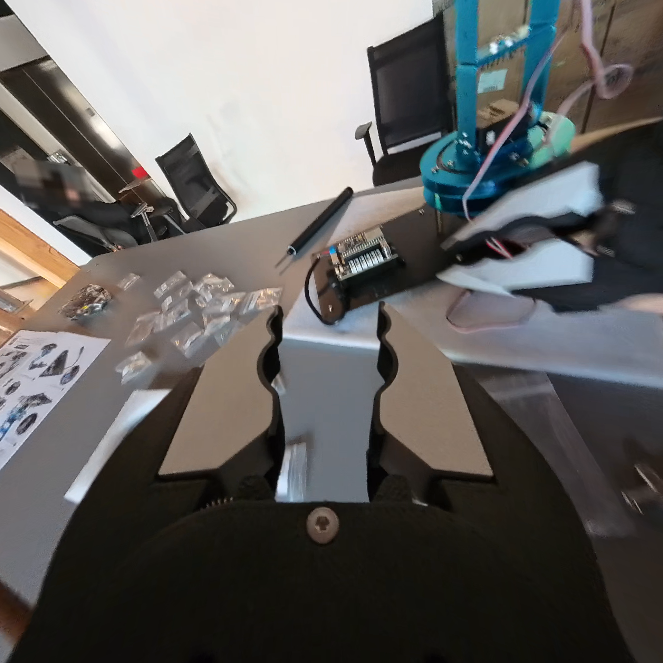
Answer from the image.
The surface at x=495, y=250 lies at a distance from the surface at x=122, y=130 of about 3.58 m.
In this image, the depth of the surface at x=495, y=250 is roughly 0.22 m.
The camera sees the surface at x=348, y=510 at a depth of 0.05 m.
The distance between the lens and the surface at x=219, y=143 is 2.48 m.
The segment joining the surface at x=348, y=510 and the surface at x=114, y=69 has a length of 3.46 m.
The surface at x=122, y=130 has a depth from the camera of 2.55 m.
